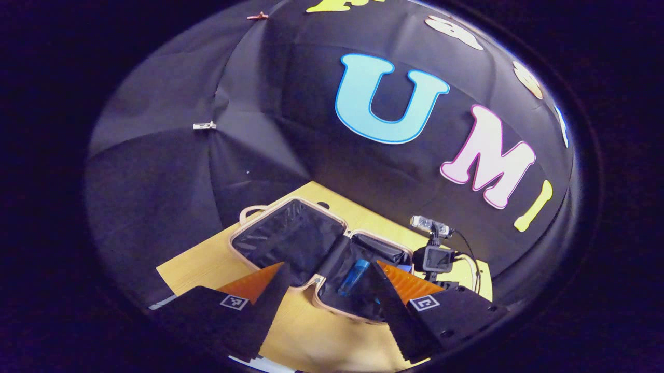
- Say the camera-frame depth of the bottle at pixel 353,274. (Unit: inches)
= 14.6
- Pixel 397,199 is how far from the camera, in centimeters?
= 60.9
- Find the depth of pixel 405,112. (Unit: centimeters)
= 41.4
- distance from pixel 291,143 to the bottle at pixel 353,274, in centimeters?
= 59.6
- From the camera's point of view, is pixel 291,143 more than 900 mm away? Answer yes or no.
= No.
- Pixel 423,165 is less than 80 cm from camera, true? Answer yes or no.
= Yes.
